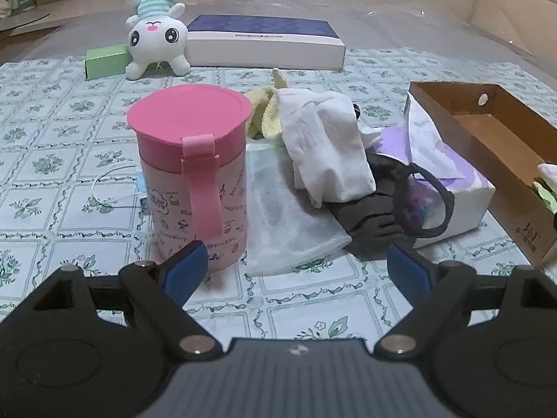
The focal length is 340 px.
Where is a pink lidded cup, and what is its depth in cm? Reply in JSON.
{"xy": [193, 171], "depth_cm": 21.1}
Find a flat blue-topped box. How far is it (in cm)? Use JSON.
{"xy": [266, 40], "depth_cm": 65.3}
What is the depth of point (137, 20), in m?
0.566
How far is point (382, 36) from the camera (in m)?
1.007
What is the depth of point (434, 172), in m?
0.301
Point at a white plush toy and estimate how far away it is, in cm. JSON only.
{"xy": [156, 37], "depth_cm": 56.3}
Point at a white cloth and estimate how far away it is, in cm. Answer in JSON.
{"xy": [326, 143], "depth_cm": 31.2}
